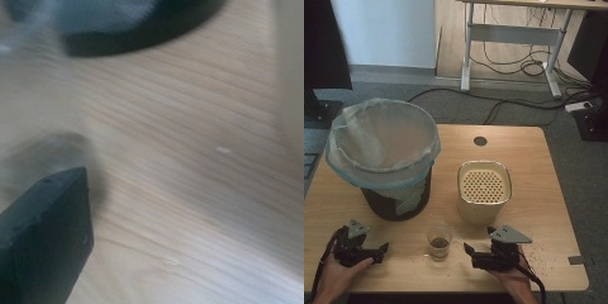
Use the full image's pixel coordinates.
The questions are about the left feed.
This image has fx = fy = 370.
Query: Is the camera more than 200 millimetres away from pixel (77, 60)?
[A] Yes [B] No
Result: A
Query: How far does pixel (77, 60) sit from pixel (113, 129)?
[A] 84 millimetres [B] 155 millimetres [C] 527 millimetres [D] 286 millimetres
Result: A
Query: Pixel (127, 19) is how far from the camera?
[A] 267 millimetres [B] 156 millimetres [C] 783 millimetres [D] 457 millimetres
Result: A
